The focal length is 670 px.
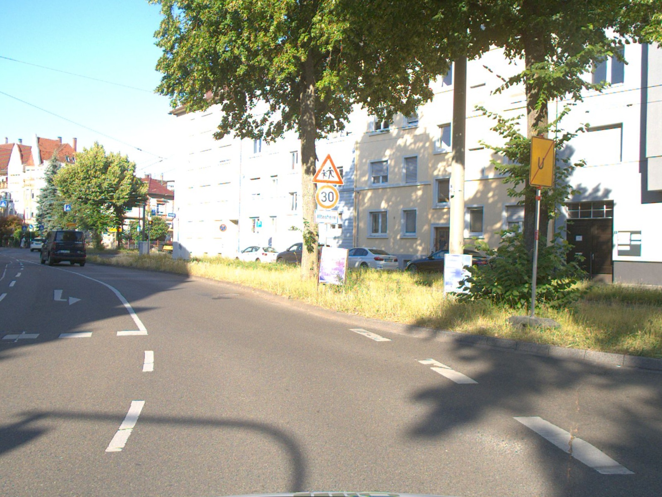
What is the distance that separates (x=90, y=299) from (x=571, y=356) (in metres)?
12.4

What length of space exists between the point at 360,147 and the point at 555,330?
3330 cm

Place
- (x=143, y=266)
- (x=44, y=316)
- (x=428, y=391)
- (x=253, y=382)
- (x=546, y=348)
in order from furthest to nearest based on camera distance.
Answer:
(x=143, y=266)
(x=44, y=316)
(x=546, y=348)
(x=253, y=382)
(x=428, y=391)

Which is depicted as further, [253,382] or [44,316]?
[44,316]

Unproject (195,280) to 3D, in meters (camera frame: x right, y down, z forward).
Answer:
(-5.07, 1.14, 24.85)

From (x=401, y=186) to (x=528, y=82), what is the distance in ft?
85.7

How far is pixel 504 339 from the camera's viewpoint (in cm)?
991

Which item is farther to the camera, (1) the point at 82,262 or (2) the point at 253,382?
(1) the point at 82,262

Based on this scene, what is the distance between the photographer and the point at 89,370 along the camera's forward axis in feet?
25.4

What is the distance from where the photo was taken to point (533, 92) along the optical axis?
43.1ft

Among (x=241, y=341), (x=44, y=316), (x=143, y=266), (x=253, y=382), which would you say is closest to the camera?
(x=253, y=382)

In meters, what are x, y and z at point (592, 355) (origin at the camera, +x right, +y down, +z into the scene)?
(3.45, 1.34, 8.94)

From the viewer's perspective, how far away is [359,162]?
4242 cm

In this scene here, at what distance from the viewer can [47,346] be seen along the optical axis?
31.3ft

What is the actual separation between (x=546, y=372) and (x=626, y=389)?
3.34 ft

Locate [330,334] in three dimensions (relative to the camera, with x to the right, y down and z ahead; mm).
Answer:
(-14, 1333, 10886)

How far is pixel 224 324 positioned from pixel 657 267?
21512 mm

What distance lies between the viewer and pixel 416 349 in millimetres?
9411

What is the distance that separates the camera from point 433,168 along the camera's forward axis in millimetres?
37613

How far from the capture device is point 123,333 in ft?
35.9

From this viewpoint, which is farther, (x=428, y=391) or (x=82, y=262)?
(x=82, y=262)

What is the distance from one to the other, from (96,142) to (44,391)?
3020 inches

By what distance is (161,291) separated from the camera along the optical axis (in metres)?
19.5
